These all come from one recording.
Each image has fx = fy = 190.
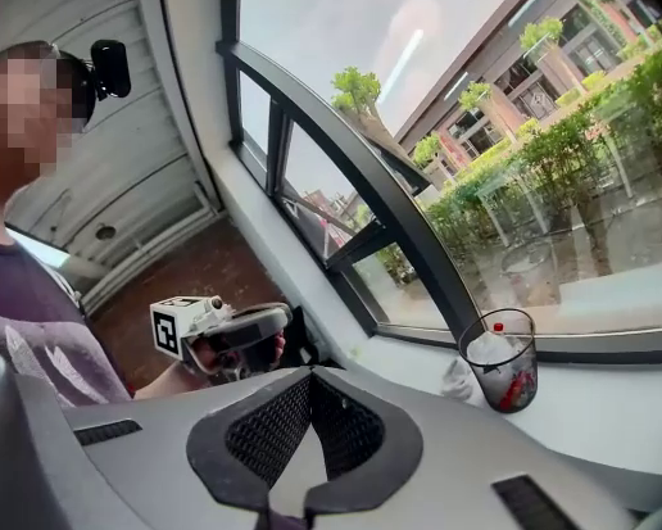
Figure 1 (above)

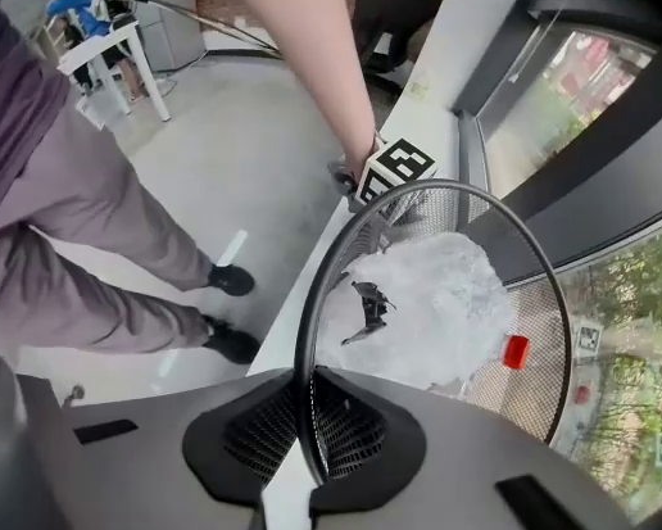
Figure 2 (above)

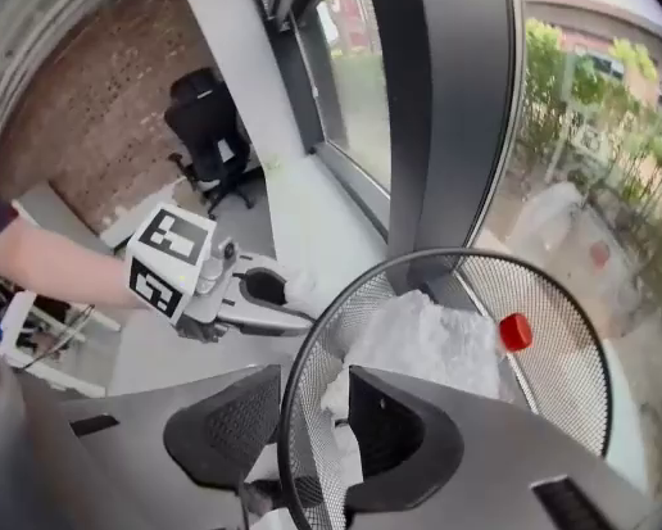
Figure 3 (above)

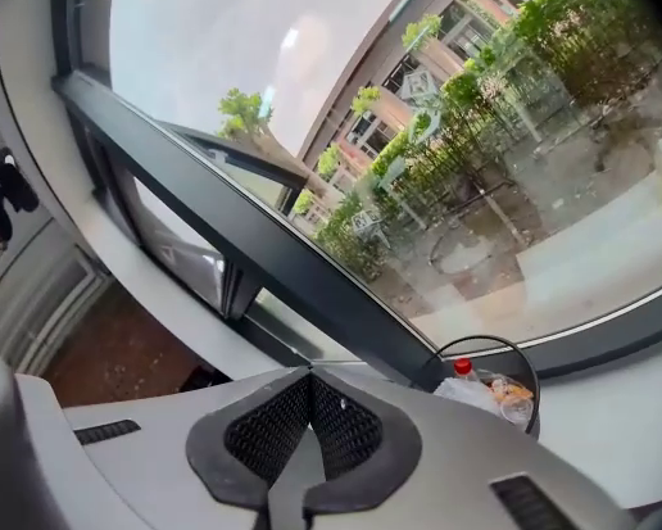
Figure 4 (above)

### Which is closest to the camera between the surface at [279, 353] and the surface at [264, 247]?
the surface at [264, 247]

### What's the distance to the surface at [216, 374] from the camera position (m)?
1.06 m

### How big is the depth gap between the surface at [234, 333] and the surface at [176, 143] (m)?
0.63 m

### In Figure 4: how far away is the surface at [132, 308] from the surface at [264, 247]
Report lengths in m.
2.03 m

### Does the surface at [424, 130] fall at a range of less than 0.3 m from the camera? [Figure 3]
yes

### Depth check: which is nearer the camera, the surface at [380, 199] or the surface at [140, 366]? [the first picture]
the surface at [380, 199]

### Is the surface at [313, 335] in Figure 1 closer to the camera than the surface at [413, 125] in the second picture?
no

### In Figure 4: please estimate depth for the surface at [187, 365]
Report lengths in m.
1.36 m

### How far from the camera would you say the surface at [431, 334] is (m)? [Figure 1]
0.90 m

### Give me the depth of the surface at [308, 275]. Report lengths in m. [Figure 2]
0.35 m

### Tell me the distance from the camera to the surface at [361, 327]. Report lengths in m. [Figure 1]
1.37 m

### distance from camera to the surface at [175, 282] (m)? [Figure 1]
1.80 m

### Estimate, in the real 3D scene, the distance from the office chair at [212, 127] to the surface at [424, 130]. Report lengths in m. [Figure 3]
1.25 m

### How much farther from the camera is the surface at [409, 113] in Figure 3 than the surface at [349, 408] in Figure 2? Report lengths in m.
0.09 m

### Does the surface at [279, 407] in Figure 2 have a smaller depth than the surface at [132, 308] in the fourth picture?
yes

